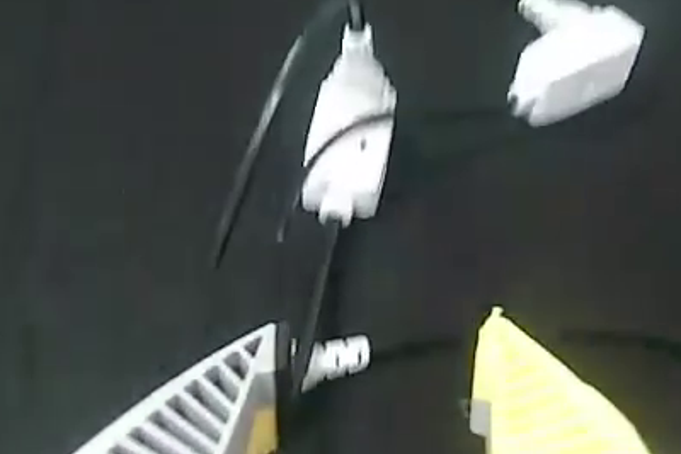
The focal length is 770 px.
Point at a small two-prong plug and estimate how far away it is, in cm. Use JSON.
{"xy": [334, 356], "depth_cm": 23.7}
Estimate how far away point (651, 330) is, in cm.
25.6
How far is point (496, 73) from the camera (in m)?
0.324
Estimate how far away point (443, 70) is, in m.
0.325
